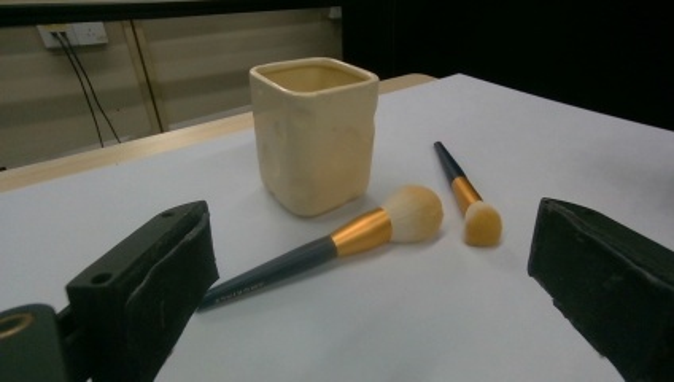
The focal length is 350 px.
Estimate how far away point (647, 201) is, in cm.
33.0
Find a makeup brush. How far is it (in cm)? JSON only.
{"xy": [406, 220], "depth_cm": 25.5}
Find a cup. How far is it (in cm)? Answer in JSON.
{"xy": [315, 94], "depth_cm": 22.7}
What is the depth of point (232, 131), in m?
0.473
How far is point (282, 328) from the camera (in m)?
0.206
